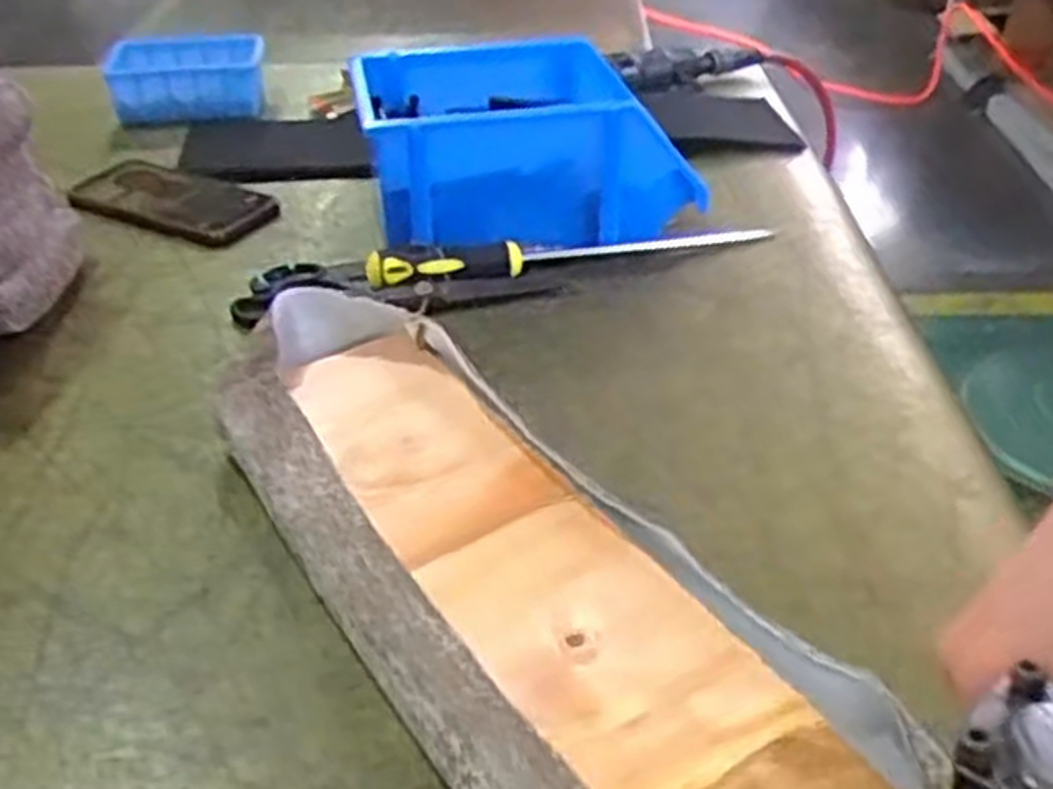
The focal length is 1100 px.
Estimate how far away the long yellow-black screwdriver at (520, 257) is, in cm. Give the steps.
Opposite edges: (363, 269), (775, 233)
Physical size across the view ≈ 29.3 cm
Size in the image = √((775 - 363)² + (269 - 233)²) = 414 px
Distance = focal length · physical size / size in the image = 1100 · 29.3 / 414 = 77.9 cm
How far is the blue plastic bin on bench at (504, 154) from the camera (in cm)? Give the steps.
Opposite edges: (380, 211), (706, 184)
Physical size across the view ≈ 24.2 cm
Size in the image = √((706 - 380)² + (211 - 184)²) = 327 px
Distance = focal length · physical size / size in the image = 1100 · 24.2 / 327 = 81.4 cm
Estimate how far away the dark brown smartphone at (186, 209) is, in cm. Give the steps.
Opposite edges: (82, 179), (262, 226)
Physical size across the view ≈ 14.5 cm
Size in the image = √((262 - 82)² + (226 - 179)²) = 186 px
Distance = focal length · physical size / size in the image = 1100 · 14.5 / 186 = 85.8 cm
